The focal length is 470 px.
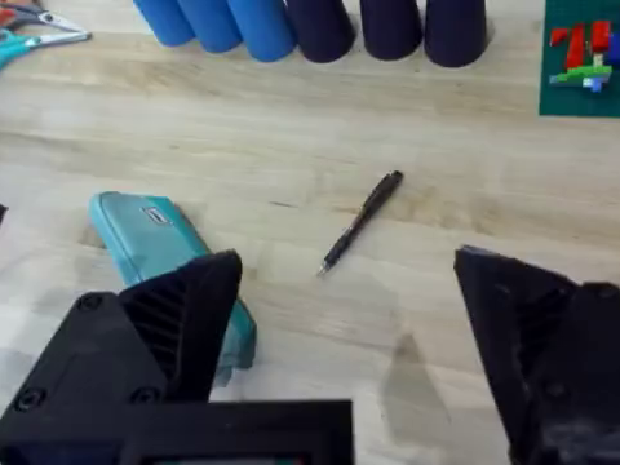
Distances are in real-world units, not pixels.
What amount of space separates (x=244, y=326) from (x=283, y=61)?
34.5 cm

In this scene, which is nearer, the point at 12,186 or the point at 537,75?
the point at 537,75

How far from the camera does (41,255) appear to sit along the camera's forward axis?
62.0 cm

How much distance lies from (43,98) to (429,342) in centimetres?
64.7

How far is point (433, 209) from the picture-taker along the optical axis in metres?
0.493

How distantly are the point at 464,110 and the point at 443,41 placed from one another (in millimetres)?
80

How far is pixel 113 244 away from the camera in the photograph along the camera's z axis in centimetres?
47.5

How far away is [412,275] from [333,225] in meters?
0.103

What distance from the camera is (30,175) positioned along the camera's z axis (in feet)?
2.210

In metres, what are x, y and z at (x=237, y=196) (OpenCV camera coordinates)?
(-0.086, -0.042, 0.568)

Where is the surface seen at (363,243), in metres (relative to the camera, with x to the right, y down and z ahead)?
(0.058, 0.012, 0.503)

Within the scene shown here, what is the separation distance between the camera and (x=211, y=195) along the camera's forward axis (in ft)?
1.898

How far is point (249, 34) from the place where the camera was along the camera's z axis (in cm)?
59.1

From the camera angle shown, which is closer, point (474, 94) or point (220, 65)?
point (474, 94)

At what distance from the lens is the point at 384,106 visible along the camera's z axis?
0.552 m

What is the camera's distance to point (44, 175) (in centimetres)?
66.7

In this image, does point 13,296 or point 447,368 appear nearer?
point 447,368

